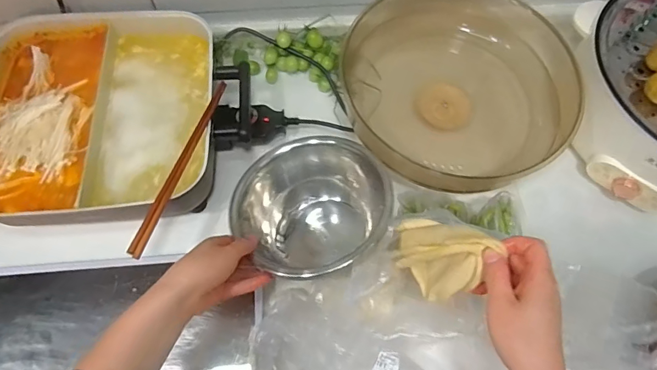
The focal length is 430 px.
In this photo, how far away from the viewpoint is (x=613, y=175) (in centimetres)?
61.4

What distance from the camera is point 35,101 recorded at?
0.59 metres

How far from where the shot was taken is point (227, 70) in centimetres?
60.9

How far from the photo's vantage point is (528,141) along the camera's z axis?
0.65 meters

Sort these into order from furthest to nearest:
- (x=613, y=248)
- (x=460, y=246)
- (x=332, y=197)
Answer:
(x=613, y=248), (x=332, y=197), (x=460, y=246)

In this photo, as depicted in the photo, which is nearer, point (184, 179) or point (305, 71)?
point (184, 179)

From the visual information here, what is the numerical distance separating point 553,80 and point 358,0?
34.2cm

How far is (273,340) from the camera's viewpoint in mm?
499

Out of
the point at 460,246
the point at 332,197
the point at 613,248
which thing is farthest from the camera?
the point at 613,248

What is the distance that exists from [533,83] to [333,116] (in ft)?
1.09

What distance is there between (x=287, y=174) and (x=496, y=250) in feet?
0.92

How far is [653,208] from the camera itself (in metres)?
0.60

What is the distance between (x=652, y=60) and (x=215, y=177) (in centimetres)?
64.0

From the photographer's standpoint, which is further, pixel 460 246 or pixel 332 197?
pixel 332 197

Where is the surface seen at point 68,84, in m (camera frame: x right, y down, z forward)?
(-0.366, -0.143, 0.613)

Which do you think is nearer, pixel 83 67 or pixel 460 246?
pixel 460 246

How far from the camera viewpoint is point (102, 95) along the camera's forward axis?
1.987 feet

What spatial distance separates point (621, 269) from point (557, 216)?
118 mm

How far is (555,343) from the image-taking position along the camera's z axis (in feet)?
1.08

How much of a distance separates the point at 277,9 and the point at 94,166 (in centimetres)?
37.5

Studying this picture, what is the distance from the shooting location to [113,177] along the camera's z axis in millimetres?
565

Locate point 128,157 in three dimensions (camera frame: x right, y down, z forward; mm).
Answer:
(-269, -38, 583)

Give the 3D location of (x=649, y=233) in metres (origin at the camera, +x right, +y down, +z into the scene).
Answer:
(0.484, 0.072, 0.622)
